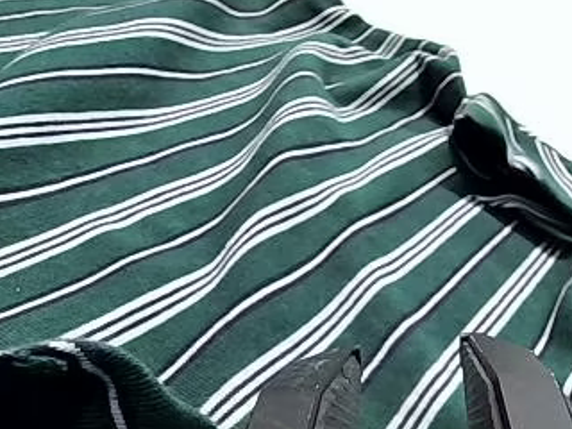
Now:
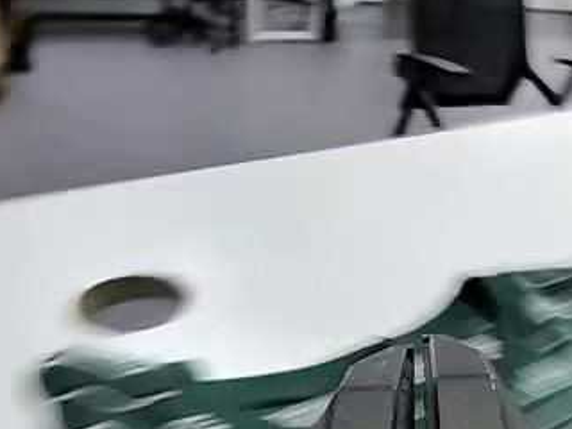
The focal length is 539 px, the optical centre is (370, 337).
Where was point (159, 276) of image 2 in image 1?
out of view
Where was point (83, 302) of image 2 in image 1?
out of view
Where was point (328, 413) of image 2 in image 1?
on the gripper
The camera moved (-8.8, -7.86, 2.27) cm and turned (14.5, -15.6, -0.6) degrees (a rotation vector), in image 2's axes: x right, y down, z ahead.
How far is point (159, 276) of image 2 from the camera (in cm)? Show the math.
Match in image 1: out of view, so can't triangulate
Depth ≈ 34.1 cm
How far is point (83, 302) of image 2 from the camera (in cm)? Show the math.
Match in image 1: out of view, so can't triangulate
Depth ≈ 31.0 cm
